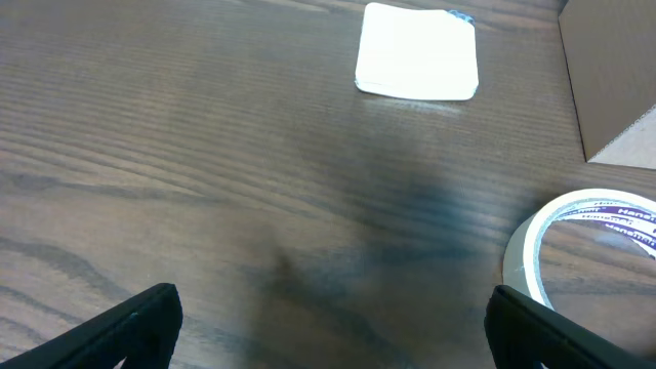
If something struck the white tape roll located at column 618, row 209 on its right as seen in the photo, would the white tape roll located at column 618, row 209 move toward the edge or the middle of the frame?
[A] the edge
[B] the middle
[B]
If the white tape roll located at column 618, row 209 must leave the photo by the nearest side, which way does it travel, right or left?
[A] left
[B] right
[B]
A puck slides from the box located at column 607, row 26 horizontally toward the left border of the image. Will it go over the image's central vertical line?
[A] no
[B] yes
[B]
